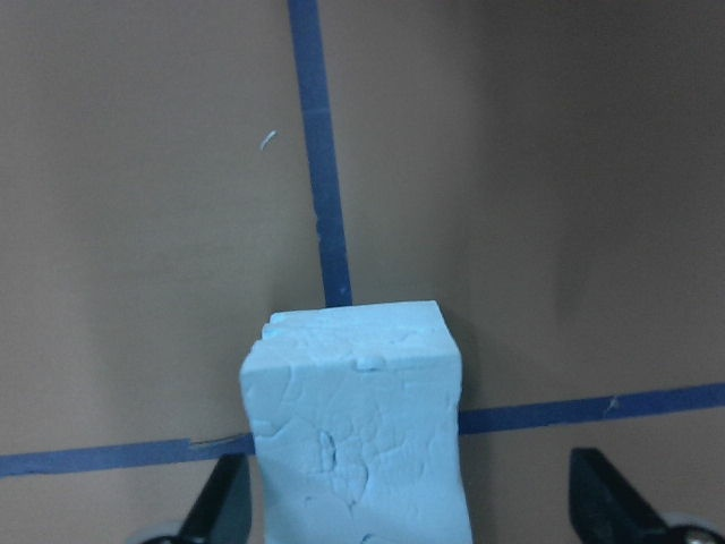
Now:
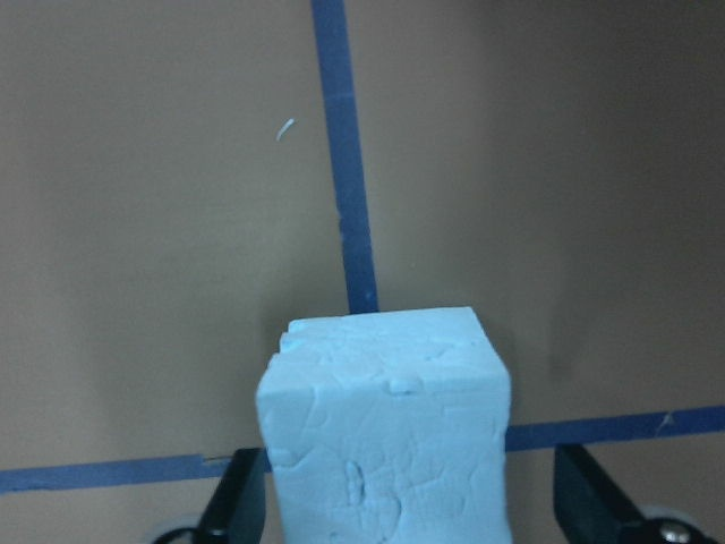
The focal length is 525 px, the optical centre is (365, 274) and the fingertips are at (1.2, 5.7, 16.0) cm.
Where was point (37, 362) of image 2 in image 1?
[36, 353]
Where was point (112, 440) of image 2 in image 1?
[106, 426]
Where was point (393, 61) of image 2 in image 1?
[365, 81]
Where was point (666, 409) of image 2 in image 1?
[612, 394]
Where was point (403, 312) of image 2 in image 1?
[375, 305]
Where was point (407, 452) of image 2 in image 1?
[373, 423]
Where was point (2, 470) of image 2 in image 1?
[1, 456]
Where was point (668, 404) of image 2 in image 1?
[614, 389]
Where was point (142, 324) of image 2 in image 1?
[135, 317]
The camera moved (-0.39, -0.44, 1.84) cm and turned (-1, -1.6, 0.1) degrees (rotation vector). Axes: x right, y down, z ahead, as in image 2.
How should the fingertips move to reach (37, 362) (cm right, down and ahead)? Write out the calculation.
Same point in image 1: (36, 353)
Lens distortion: small
With the camera's turn undone = (36, 353) rotated by (1, 1.6, -0.1) degrees = (57, 343)
Disparity in x = 57 - 37 = 20 px
Pixels from centre = 57 - 365 = -308 px
Depth = (focal length * move right - pixels from centre * move ahead) / disparity = (525 * (-0.39) - (-308) * 1.84) / 20 = (-204.75 - (-566.72)) / 20 = 361.97 / 20 = 18.1 cm
Right of the camera = (x - centre x) * depth / focal length = (37 - 365) * 18.1 / 525 = -11.3 cm
Down from the camera = (y - centre y) * depth / focal length = (362 - 274) * 18.1 / 525 = 3.0 cm
From the fingertips = (right, down, depth) - fingertips = (-11.3, 3.0, 18.1) - (1.2, 5.7, 16.0) = (-12.5, -2.7, 2.1) cm
Would the fingertips close on that exact spot? no
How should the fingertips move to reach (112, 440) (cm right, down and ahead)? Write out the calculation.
Same point in image 1: (106, 426)
Lens distortion: small
With the camera's turn undone = (106, 426) rotated by (1, 1.6, -0.1) degrees = (125, 415)
Disparity in y = 415 - 440 = -25 px
Pixels from centre = 415 - 274 = 141 px
Depth = (focal length * move down - pixels from centre * move ahead) / disparity = (525 * (-0.44) - 141 * 1.84) / (-25) = (-231 - 259.44) / (-25) = -490.44 / (-25) = 19.6 cm
Right of the camera = (x - centre x) * depth / focal length = (112 - 365) * 19.6 / 525 = -9.4 cm
Down from the camera = (y - centre y) * depth / focal length = (440 - 274) * 19.6 / 525 = 6.2 cm
From the fingertips = (right, down, depth) - fingertips = (-9.4, 6.2, 19.6) - (1.2, 5.7, 16.0) = (-10.6, 0.5, 3.6) cm
Would the fingertips close on that exact spot? no
